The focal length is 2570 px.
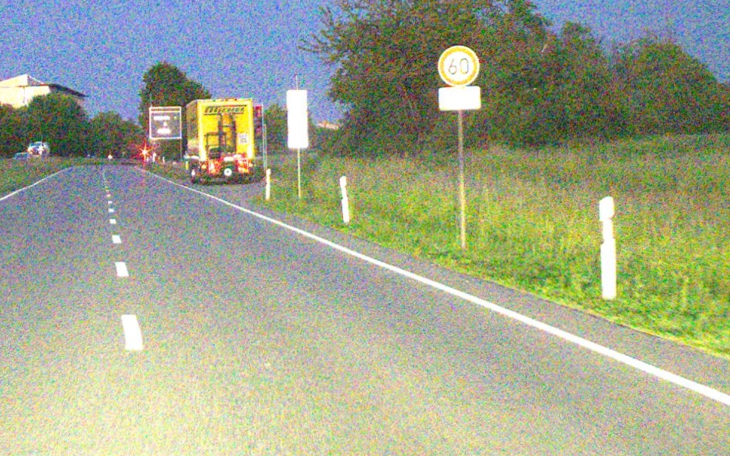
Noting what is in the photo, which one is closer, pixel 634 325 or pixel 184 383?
pixel 184 383

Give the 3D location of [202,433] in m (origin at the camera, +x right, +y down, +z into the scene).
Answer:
(-0.87, 1.09, 13.80)

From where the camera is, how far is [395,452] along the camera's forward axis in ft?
43.5

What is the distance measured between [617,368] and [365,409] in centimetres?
351

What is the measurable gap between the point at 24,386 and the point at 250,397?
163cm

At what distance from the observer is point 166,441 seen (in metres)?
13.5

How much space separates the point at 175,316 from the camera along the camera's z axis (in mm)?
23294

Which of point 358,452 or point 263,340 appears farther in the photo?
point 263,340

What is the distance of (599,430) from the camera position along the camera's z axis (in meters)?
14.2

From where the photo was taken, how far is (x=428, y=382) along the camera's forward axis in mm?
16986

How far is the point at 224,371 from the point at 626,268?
13.8m

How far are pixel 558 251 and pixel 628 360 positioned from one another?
54.1ft

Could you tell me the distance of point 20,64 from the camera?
76509 mm

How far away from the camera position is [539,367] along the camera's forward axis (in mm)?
18222

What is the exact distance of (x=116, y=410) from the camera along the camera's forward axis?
49.1 ft

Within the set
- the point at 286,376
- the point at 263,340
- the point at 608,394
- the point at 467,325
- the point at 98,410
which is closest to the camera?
the point at 98,410

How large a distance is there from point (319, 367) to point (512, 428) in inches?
163

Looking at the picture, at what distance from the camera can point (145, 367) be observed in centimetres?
1801

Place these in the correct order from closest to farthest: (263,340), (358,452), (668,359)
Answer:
1. (358,452)
2. (668,359)
3. (263,340)

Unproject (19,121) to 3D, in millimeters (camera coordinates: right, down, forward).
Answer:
(-10352, -3172, 76674)

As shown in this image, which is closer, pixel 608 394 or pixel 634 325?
pixel 608 394

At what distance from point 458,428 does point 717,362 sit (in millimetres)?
5011

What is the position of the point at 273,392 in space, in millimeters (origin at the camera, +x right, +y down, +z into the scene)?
(-581, 1036, 16271)
